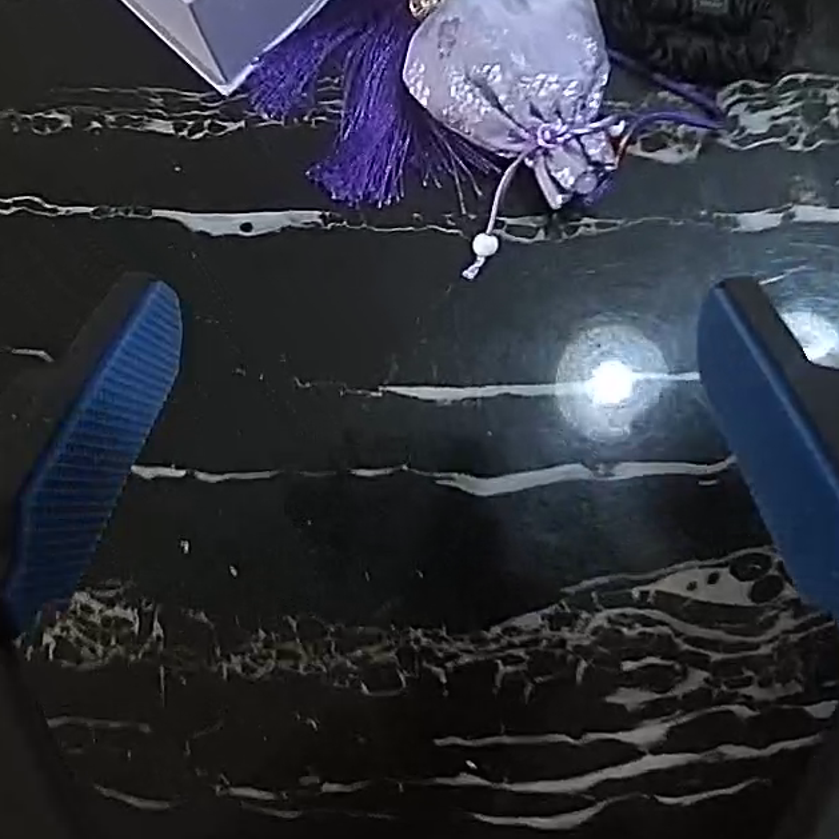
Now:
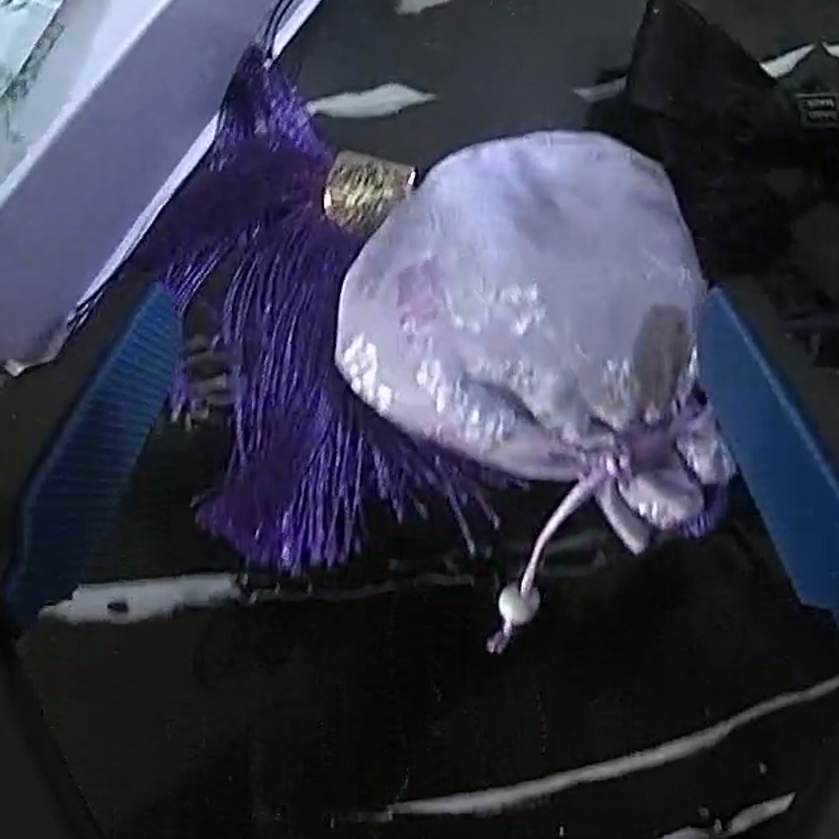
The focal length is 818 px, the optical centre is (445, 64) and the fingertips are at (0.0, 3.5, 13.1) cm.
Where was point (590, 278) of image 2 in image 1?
[538, 32]
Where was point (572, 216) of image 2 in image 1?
[534, 5]
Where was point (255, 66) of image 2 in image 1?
out of view
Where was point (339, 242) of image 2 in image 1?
[412, 23]
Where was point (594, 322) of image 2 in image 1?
[537, 60]
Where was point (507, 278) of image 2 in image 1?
[494, 28]
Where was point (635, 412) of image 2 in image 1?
[556, 107]
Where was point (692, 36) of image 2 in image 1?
out of view
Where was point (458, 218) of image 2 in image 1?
out of view
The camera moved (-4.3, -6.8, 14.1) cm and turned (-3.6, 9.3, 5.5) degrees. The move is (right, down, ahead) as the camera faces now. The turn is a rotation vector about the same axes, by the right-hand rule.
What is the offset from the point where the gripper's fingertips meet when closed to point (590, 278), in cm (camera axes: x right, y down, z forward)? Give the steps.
In image 1: (538, 32)
Lens distortion: small
Corrected for the turn = (538, 32) rotated by (3.6, -9.3, -5.5) degrees = (399, -22)
Disparity in y = -22 - 278 = -300 px
Pixels from centre = -22 - 64 = -86 px
Depth = (focal length × move down - pixels from centre × move ahead) / disparity = (818 × (-6.8) - (-86) × 14.1) / (-300) = (-5562.4 - (-1212.6)) / (-300) = -4349.8 / (-300) = 14.5 cm
Right of the camera ≈ 2.7 cm
Down from the camera ≈ 3.9 cm
Offset = (right, down, depth) - fingertips = (2.7, 3.9, 14.5) - (0.0, 3.5, 13.1) = (2.7, 0.4, 1.4) cm
Would the fingertips close on that exact spot? maybe
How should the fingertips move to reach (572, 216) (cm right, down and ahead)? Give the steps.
In image 1: (534, 5)
Lens distortion: small
Corrected for the turn = (534, 5) rotated by (3.6, -9.3, -5.5) degrees = (393, -49)
Disparity in y = -49 - 216 = -265 px
Pixels from centre = -49 - 64 = -113 px
Depth = (focal length × move down - pixels from centre × move ahead) / disparity = (818 × (-6.8) - (-113) × 14.1) / (-265) = (-5562.4 - (-1593.3)) / (-265) = -3969.1 / (-265) = 15.0 cm
Right of the camera = (x - centre x) × depth / focal length = (572 - 445) × 15.0 / 818 = 2.3 cm
Down from the camera = (y - centre y) × depth / focal length = (216 - 64) × 15.0 / 818 = 2.8 cm
Offset = (right, down, depth) - fingertips = (2.3, 2.8, 15.0) - (0.0, 3.5, 13.1) = (2.3, -0.7, 1.9) cm
Would the fingertips close on that exact spot? no
